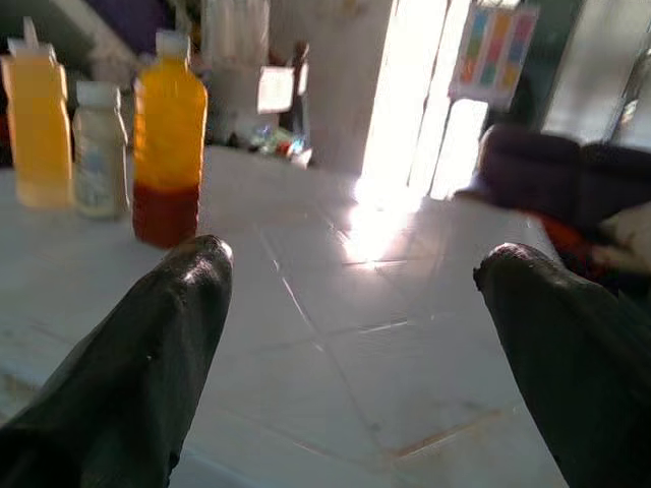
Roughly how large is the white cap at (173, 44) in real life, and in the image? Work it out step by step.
Actual span ≈ 2.8 cm
Opposite edges: (156, 42), (189, 46)
Span in the image = sqrt((189 - 156)^2 + (46 - 42)^2) = 33 px
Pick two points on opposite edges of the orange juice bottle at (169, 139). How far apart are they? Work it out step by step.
Actual span ≈ 6.2 cm
Opposite edges: (134, 138), (203, 140)
Span in the image = sqrt((203 - 134)^2 + (140 - 138)^2) = 69 px
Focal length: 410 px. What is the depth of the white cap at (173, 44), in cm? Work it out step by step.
Distance from the camera = focal length * actual span / span in the image = 410 * 2.8 / 33 = 34.8 cm
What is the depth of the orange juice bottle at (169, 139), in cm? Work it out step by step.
Distance from the camera = focal length * actual span / span in the image = 410 * 6.2 / 69 = 36.8 cm
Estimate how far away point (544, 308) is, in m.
0.08
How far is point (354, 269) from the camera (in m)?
0.41
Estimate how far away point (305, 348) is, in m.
0.28
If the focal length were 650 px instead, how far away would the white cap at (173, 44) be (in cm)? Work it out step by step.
Distance from the camera = focal length * actual span / span in the image = 650 * 2.8 / 33 = 55.2 cm
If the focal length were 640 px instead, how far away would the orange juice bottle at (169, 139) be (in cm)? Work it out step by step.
Distance from the camera = focal length * actual span / span in the image = 640 * 6.2 / 69 = 57.5 cm
